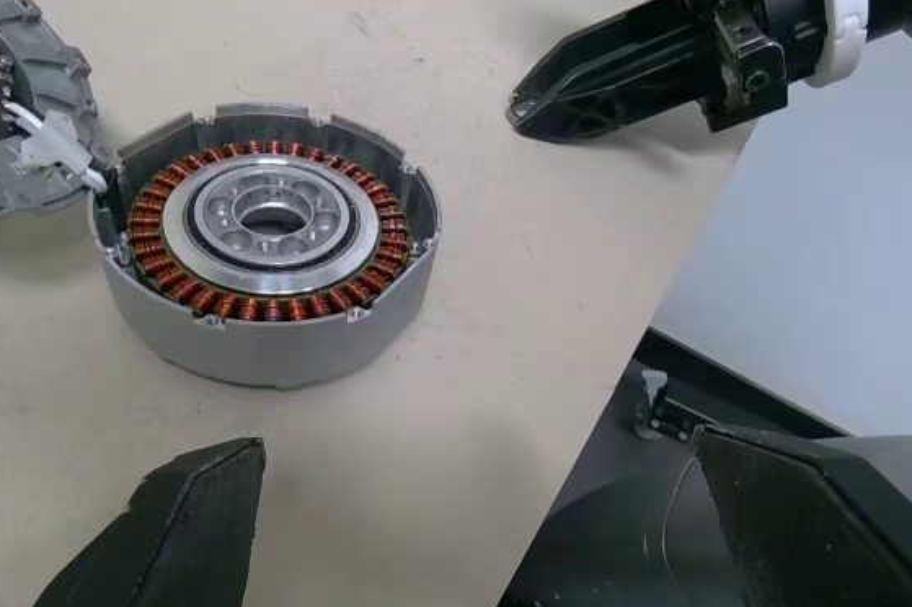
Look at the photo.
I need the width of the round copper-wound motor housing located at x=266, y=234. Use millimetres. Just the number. 88
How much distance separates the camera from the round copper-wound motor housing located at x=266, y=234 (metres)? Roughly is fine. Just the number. 0.18
